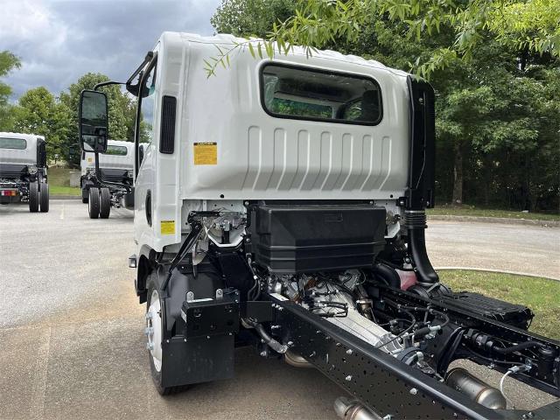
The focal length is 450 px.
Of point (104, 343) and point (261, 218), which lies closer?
point (261, 218)

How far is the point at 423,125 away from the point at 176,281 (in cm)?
222

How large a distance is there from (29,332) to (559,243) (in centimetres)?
1094

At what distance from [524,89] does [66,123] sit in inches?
1447

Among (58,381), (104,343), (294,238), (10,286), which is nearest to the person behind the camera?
(294,238)

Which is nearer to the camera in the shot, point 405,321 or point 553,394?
point 553,394

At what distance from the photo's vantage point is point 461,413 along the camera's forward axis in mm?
1526

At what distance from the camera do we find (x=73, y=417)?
292cm

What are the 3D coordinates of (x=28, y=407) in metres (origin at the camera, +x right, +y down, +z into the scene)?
(-1.68, 1.32, 3.04)

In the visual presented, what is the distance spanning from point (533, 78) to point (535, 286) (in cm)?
1309

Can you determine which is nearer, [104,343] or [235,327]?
[235,327]

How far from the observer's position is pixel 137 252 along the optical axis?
3900 mm

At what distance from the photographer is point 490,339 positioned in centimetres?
254

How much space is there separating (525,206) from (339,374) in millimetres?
20966

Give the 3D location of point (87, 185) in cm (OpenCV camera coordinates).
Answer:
(-731, -95, 1730)

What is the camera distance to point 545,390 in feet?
7.49

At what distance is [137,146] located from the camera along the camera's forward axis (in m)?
3.97

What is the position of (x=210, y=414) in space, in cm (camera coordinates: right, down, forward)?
(-46, 135, 300)

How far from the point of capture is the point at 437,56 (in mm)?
3211

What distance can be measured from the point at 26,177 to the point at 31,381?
15703 mm

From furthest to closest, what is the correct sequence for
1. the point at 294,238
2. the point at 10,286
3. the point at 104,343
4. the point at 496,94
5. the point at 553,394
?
the point at 496,94 → the point at 10,286 → the point at 104,343 → the point at 294,238 → the point at 553,394

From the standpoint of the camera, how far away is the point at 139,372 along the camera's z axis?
3619 millimetres

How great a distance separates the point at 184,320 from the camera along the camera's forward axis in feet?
9.14
